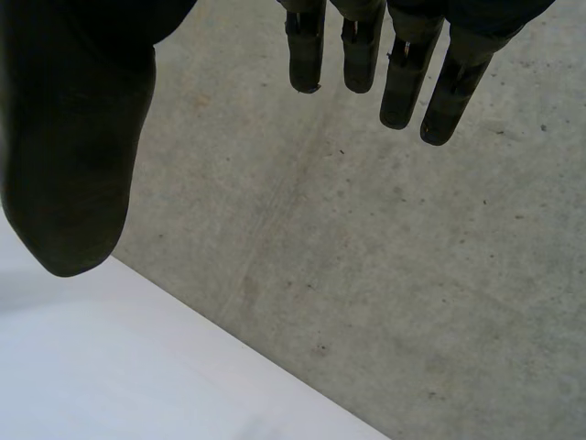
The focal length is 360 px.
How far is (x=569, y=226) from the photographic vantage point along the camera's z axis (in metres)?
0.569

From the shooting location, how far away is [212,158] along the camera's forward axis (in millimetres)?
760

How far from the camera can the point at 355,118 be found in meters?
0.677

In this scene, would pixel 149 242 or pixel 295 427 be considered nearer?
pixel 295 427

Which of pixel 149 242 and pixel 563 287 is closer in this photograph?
pixel 563 287

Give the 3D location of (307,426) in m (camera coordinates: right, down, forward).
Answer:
(0.028, 0.332, 0.568)

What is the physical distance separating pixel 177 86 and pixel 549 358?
34.18 inches

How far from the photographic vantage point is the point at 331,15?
702 mm

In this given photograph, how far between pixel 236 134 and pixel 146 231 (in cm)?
29.5

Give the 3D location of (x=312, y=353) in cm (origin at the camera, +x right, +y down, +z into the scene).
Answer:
(4.3, 25.6, 67.8)

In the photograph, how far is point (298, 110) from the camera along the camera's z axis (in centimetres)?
71.1

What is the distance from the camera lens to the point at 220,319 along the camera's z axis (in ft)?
2.415

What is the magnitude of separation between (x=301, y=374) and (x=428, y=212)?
0.381 m

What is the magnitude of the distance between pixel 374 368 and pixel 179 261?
0.444 meters

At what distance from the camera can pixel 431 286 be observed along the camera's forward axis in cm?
62.3

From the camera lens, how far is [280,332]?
698 mm

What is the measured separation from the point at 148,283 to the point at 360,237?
0.457 meters

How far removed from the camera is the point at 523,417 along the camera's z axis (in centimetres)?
57.4

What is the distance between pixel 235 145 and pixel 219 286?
293 mm

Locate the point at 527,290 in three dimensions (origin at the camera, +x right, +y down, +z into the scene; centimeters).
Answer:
(38.7, 11.9, 58.0)
